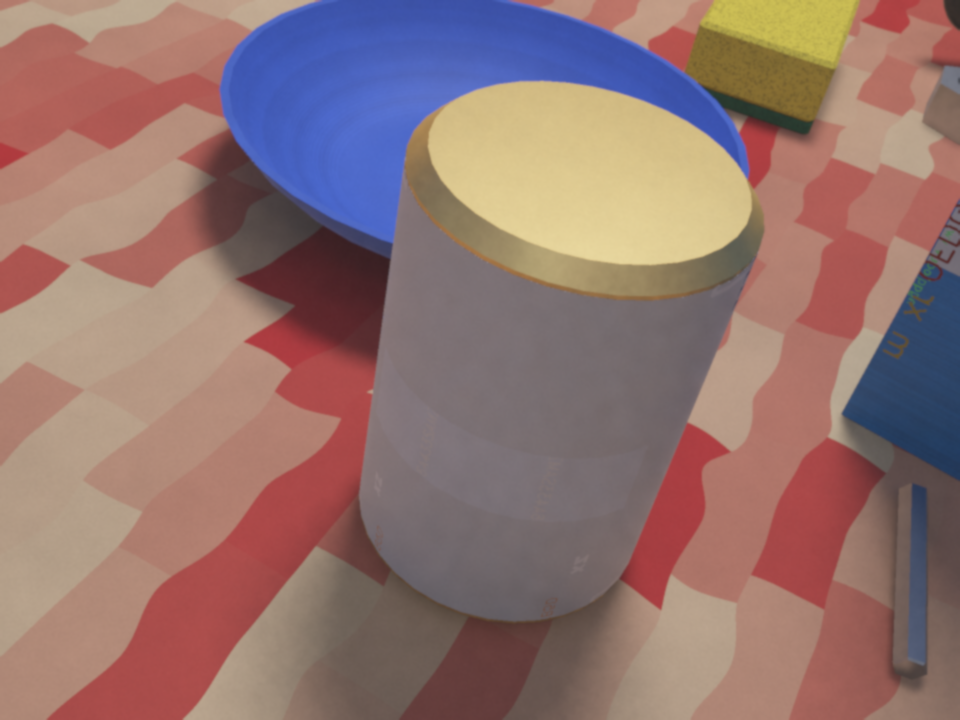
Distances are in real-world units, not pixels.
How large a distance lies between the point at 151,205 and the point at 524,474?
20.0 centimetres

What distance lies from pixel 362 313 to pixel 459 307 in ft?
0.461

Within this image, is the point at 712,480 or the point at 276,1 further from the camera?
the point at 276,1

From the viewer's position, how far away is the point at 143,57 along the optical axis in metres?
0.435

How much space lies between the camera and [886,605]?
28.7 centimetres

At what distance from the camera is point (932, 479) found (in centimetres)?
32.7

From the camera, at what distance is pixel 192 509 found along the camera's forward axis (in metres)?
0.273

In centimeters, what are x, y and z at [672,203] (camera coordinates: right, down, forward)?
(3.7, -3.0, 21.0)

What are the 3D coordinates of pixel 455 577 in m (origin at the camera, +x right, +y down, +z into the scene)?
(-0.006, 0.051, 0.250)

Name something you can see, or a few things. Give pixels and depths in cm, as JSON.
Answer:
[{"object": "sponge", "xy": [771, 56], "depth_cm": 46.4}]

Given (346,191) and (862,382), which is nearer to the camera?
(862,382)

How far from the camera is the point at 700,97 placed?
0.414 metres

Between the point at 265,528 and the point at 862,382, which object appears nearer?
the point at 265,528

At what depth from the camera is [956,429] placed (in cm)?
32.0

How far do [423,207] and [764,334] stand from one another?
19.7 cm

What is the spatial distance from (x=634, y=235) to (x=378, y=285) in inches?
6.49

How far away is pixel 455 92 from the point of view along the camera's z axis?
0.440 meters

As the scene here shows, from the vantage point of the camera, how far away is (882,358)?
32.3cm
